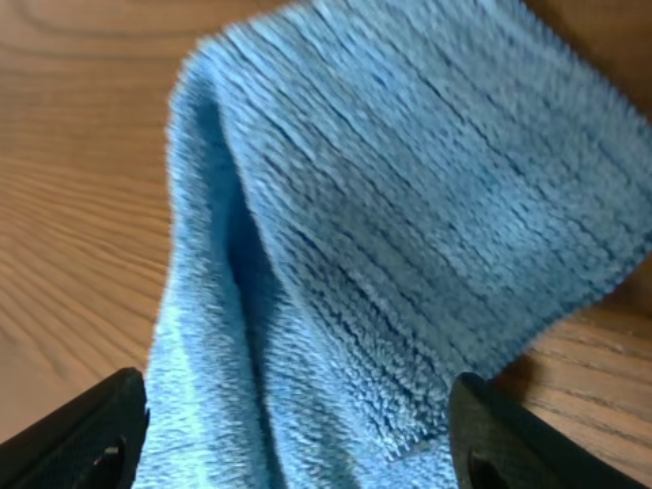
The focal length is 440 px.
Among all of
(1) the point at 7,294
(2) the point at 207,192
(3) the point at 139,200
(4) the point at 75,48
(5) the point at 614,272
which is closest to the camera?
(5) the point at 614,272

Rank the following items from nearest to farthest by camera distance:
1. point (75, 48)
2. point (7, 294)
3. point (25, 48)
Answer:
point (75, 48) < point (25, 48) < point (7, 294)

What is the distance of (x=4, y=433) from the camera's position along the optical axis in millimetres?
330

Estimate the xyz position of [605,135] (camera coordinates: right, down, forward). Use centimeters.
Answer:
(6.6, -2.6, 10.8)

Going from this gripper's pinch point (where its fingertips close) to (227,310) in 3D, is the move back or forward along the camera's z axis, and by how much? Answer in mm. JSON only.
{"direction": "forward", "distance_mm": 50}

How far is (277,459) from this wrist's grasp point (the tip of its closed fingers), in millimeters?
67

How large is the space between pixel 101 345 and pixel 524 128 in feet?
0.78

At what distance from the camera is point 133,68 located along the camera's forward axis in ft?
0.70

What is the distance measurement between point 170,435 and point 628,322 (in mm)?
154

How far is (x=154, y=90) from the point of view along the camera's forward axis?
0.674ft

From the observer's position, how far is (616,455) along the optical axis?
114mm

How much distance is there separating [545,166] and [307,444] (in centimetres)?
10.6

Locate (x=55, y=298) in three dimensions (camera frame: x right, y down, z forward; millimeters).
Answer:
(-175, 35, 271)

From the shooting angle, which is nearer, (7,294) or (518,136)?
(518,136)

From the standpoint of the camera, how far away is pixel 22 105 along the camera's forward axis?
0.934ft

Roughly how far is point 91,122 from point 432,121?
0.669ft

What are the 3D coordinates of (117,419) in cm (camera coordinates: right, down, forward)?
(-3.8, 3.2, 7.8)

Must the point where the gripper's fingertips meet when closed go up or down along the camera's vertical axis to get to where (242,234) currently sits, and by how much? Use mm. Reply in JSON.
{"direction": "up", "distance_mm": 38}

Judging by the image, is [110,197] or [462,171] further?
[110,197]

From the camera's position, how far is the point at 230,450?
14.5cm

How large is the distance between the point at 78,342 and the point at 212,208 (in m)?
0.18

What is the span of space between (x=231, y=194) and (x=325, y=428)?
80 millimetres

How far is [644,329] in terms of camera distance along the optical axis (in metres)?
0.11

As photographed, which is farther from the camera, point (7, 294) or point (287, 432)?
point (7, 294)

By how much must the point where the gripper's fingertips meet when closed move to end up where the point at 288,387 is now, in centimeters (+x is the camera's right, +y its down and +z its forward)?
(-0.5, 1.3, 5.0)

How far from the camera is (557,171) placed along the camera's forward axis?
0.11 m

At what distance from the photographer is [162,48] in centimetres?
20.1
